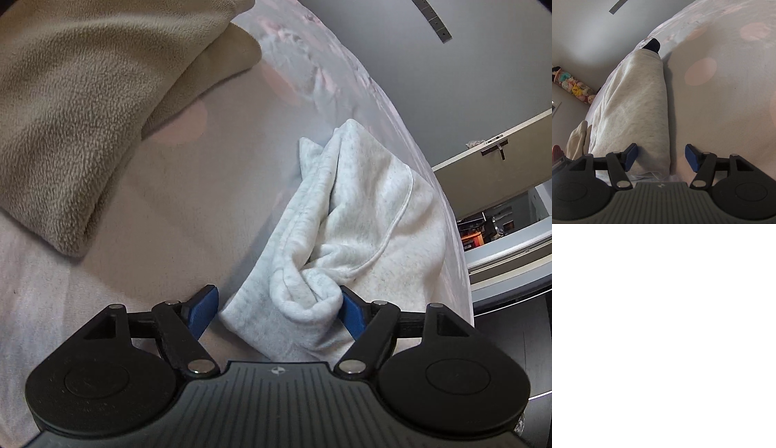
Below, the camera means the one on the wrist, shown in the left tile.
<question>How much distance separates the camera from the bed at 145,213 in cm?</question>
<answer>About 13.5 centimeters.</answer>
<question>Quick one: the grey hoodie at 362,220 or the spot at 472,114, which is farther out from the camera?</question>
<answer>The spot at 472,114.</answer>
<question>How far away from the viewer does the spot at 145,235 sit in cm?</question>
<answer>About 13.2 centimeters.</answer>
